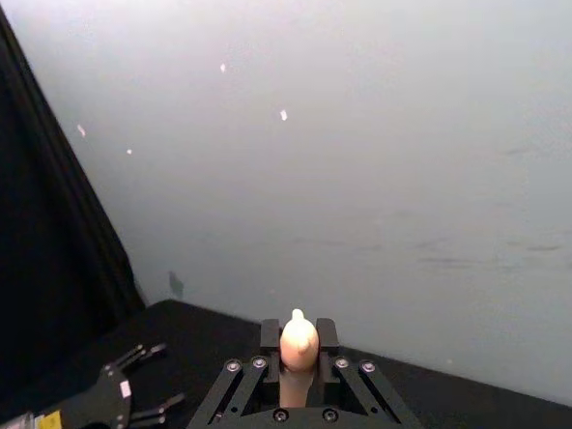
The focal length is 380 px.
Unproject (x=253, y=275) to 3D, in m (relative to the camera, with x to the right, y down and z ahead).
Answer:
(-0.057, 0.109, 0.675)

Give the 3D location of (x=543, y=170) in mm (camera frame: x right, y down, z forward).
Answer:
(222, -38, 327)

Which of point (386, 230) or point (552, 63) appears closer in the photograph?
point (552, 63)

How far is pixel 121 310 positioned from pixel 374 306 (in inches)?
30.14

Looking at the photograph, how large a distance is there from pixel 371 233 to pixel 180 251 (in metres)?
0.482

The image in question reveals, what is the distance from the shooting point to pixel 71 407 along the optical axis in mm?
405

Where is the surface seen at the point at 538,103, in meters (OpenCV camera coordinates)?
(0.206, -0.090, 0.310)

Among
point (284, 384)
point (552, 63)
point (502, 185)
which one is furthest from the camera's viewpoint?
point (502, 185)

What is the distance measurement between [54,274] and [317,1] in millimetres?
909

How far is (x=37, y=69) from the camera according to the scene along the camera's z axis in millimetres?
885

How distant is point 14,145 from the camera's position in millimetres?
884

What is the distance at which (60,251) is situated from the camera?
954 mm

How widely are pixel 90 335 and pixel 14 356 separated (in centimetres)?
17.0

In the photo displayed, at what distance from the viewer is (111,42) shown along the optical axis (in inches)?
25.85

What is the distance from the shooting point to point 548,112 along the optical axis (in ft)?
1.012

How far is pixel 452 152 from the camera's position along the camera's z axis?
14.56 inches

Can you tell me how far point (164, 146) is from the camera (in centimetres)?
68.3

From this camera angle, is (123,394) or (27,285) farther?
(27,285)

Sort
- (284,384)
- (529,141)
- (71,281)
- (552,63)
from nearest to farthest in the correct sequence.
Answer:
1. (284,384)
2. (552,63)
3. (529,141)
4. (71,281)

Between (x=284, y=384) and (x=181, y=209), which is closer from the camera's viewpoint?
(x=284, y=384)

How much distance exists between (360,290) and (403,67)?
29.3 cm

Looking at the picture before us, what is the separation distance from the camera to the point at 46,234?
3.061 ft

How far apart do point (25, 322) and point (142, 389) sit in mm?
459
